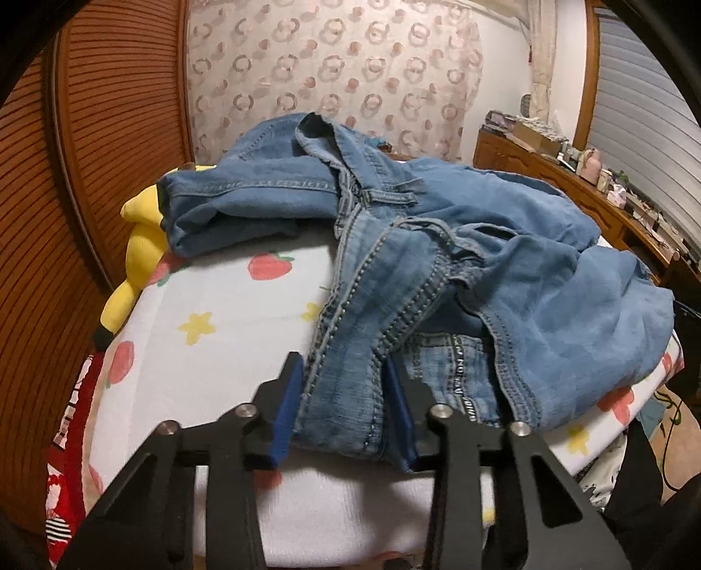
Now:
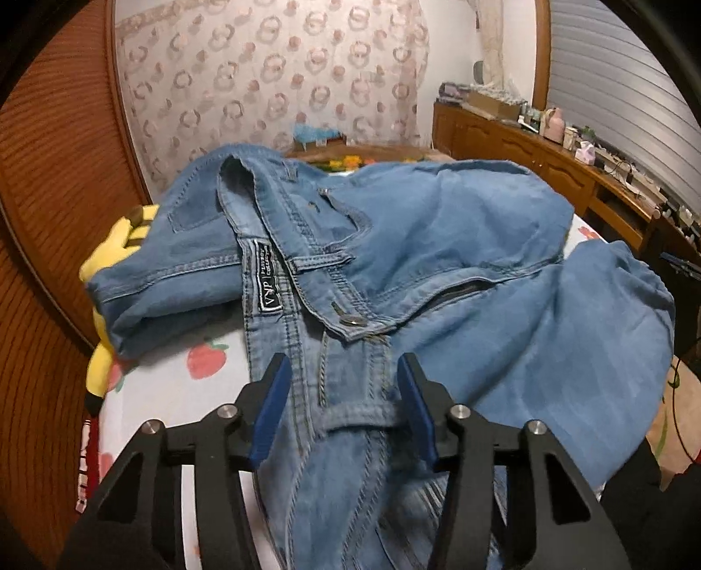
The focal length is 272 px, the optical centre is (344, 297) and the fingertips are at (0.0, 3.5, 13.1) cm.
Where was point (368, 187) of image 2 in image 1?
[425, 172]
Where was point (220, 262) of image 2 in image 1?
[303, 185]
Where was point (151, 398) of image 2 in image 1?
[199, 294]
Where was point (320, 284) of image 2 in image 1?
[387, 216]
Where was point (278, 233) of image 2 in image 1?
[356, 169]
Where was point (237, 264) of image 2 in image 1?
[319, 190]
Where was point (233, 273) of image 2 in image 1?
[316, 195]
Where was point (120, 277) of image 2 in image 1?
[197, 180]
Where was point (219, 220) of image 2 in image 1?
[300, 158]
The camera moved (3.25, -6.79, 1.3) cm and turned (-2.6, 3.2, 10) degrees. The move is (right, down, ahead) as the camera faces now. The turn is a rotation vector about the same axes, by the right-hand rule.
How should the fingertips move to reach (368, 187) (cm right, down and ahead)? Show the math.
Same point in image 1: (425, 172)
Lens distortion: too large to triangulate
Depth by eye ≈ 33.1 cm
Right of the camera ≈ 3.2 cm
Down from the camera ≈ -14.2 cm
Offset = (right, down, depth) − fingertips = (3.2, -14.2, 33.1) − (0.0, 3.5, 13.1) = (3.2, -17.7, 20.0) cm
Would closing now pinch that exact spot? no
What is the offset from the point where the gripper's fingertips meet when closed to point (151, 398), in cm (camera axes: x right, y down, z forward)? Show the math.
Same point in image 1: (199, 294)
Lens distortion: too large to triangulate
Depth by eye ≈ 15.6 cm
Right of the camera ≈ -14.5 cm
Down from the camera ≈ 7.6 cm
Offset = (right, down, depth) − fingertips = (-14.5, 7.6, 15.6) − (0.0, 3.5, 13.1) = (-14.5, 4.1, 2.5) cm
Would closing now pinch that exact spot? no
